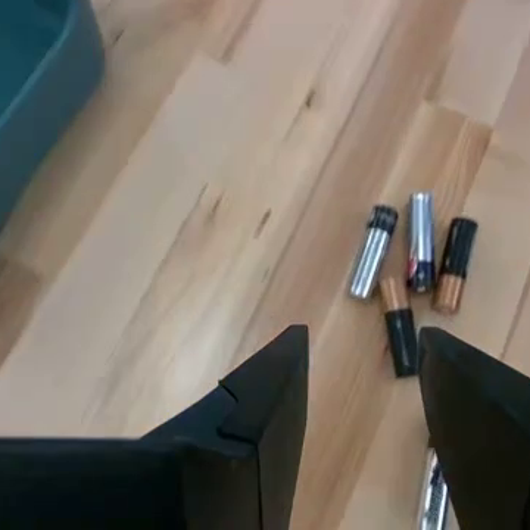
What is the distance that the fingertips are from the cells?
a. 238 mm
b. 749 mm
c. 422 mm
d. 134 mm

d

